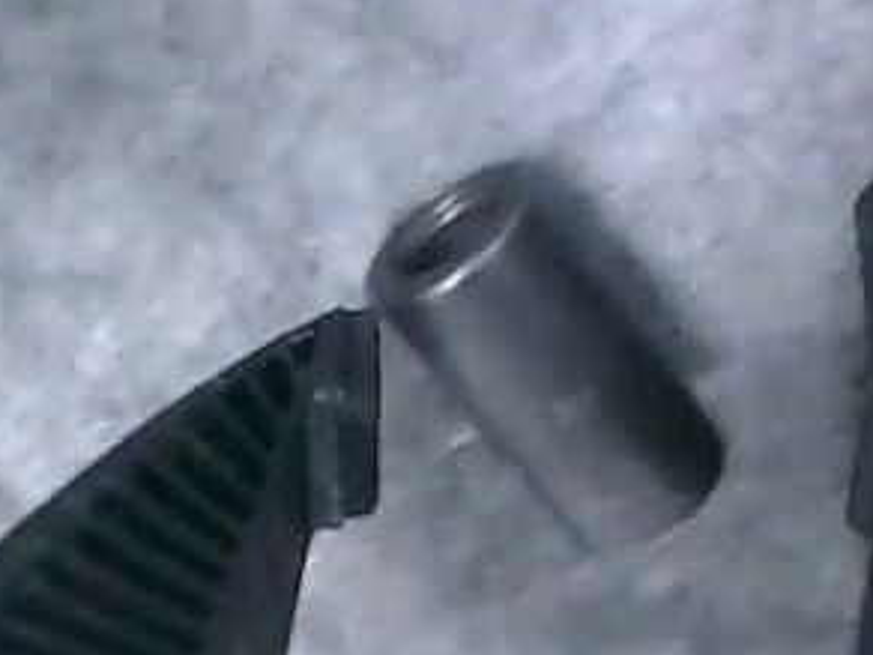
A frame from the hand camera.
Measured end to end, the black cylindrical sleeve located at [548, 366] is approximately 3.7 centimetres.
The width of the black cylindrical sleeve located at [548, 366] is 1.6 centimetres.
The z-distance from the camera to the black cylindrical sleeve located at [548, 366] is 11.6 centimetres.
